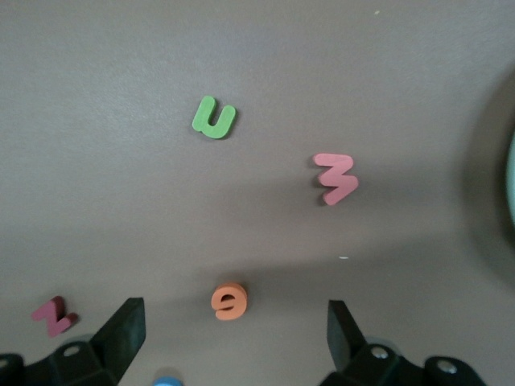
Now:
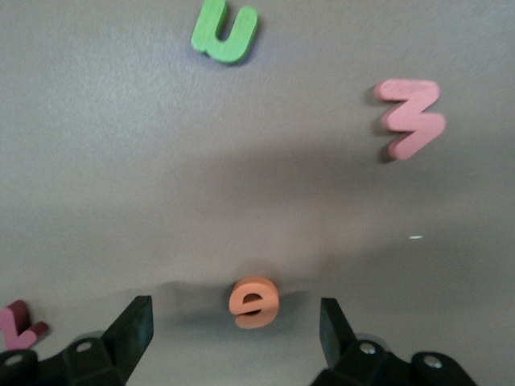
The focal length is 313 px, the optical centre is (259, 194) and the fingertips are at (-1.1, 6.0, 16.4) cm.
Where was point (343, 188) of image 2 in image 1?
[292, 222]
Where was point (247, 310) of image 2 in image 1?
[223, 307]
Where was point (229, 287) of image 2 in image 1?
[212, 289]
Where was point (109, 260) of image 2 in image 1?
[127, 268]
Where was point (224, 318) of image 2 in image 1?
[208, 311]
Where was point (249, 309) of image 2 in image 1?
[225, 305]
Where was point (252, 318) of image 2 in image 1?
[227, 312]
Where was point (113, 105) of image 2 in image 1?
[136, 161]
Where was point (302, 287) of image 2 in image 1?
[264, 290]
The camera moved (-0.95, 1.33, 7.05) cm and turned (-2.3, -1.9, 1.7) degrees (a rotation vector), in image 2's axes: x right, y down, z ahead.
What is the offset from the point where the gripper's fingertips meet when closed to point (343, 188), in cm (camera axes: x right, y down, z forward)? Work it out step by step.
In image 1: (292, 222)
Lens distortion: small
Corrected for the turn = (292, 222) rotated by (2.3, 1.9, -1.7) degrees = (303, 208)
Parallax in x = 303 - 343 = -40 px
Pixels from centre = 303 - 259 = 44 px
Depth = (focal length · move right - pixels from centre · move ahead) / parallax = (313 · (-0.95) - 44 · 7.05) / (-40) = (-297.35 - 310.2) / (-40) = -607.55 / (-40) = 15.2 cm
Right of the camera = (x - centre x) · depth / focal length = (343 - 259) · 15.2 / 313 = 4.1 cm
Down from the camera = (y - centre y) · depth / focal length = (188 - 194) · 15.2 / 313 = -0.3 cm
From the fingertips = (right, down, depth) - fingertips = (4.1, -0.3, 15.2) - (-1.1, 6.0, 16.4) = (5.2, -6.3, -1.2) cm
Would the fingertips close on that exact spot? no
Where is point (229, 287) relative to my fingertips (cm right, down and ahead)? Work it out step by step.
In image 1: (212, 289)
Lens distortion: small, but the parallax is too slight for a reliable depth
Estimated depth ≈ 16.4 cm
Right of the camera = (x - centre x) · depth / focal length = (229 - 259) · 16.4 / 313 = -1.6 cm
Down from the camera = (y - centre y) · depth / focal length = (287 - 194) · 16.4 / 313 = 4.9 cm
From the fingertips = (right, down, depth) - fingertips = (-1.6, 4.9, 16.4) - (-1.1, 6.0, 16.4) = (-0.5, -1.1, 0.0) cm
Would the fingertips close on that exact spot? maybe
